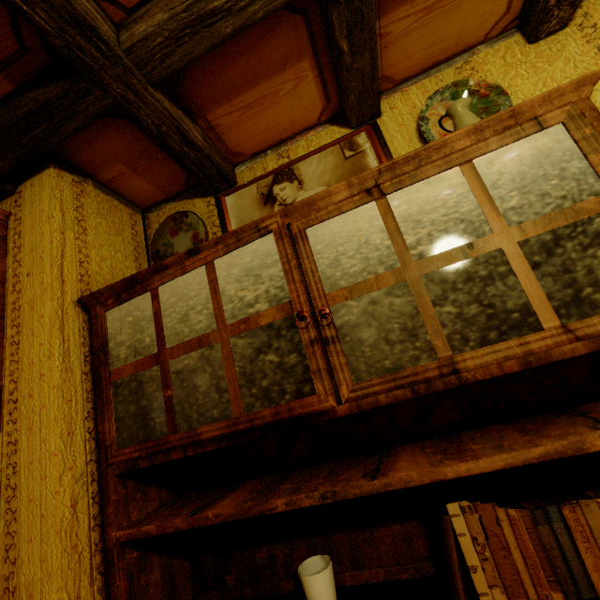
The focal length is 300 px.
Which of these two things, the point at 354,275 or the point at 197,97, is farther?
the point at 197,97

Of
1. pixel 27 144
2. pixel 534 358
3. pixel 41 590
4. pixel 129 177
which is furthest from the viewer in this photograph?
pixel 129 177

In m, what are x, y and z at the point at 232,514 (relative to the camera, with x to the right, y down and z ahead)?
(-0.20, 0.63, 0.88)

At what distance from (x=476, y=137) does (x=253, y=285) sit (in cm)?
80

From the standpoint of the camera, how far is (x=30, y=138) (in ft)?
3.86

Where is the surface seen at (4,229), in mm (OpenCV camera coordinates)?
(-1299, -311, 1317)

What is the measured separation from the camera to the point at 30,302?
46.4 inches

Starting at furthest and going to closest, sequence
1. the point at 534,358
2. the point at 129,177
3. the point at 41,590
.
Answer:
the point at 129,177 → the point at 41,590 → the point at 534,358

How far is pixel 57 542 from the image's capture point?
3.01ft

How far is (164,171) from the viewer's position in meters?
1.64

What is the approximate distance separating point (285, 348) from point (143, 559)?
0.93 m

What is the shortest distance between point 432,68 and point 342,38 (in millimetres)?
634

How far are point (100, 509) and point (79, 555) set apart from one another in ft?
0.42

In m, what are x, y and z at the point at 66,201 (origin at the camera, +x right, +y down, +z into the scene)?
(-1.05, -0.45, 1.35)

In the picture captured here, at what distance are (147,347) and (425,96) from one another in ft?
5.55

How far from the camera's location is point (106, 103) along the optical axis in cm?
113

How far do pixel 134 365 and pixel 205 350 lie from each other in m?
0.31

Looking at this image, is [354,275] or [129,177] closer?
[354,275]

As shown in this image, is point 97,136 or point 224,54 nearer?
point 224,54

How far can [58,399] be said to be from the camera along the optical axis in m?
1.05

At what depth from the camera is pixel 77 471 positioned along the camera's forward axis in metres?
1.03

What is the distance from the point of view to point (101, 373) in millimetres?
1127

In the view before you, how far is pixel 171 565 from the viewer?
1134 millimetres
